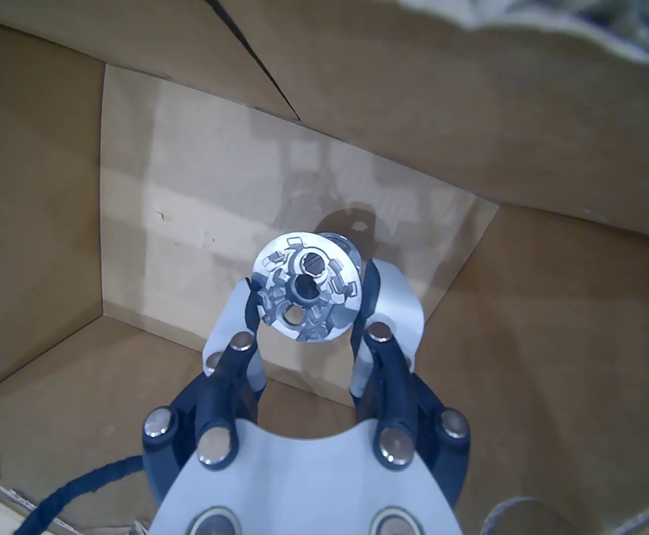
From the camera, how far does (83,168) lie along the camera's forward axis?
167 mm

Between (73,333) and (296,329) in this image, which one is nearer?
(296,329)

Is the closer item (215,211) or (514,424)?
(514,424)

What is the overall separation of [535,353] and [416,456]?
0.089 meters

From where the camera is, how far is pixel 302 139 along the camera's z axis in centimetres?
16.0

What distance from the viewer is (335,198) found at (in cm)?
17.1

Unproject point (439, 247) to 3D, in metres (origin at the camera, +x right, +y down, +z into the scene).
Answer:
(0.088, -0.012, 0.174)

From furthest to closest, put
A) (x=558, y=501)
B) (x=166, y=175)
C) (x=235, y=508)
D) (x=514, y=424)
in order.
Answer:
(x=166, y=175) → (x=514, y=424) → (x=558, y=501) → (x=235, y=508)

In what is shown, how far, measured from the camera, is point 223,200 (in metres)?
0.181

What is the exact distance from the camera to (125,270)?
0.214 metres

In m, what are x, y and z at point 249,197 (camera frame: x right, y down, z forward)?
(-0.051, -0.049, 0.178)

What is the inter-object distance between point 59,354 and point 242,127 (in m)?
0.231

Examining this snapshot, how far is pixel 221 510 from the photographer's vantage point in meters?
0.047

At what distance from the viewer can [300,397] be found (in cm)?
23.1

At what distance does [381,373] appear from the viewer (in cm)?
7.5

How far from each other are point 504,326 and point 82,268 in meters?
0.306

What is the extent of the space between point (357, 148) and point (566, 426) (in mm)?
170

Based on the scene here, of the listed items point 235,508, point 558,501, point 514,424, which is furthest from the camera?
point 514,424

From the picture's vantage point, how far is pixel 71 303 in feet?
0.641

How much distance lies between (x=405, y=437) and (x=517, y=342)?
96 mm

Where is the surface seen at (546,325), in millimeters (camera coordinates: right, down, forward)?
(103, 27, 104)

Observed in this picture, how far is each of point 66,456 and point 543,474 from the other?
9.74 inches

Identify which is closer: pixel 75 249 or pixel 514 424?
pixel 514 424
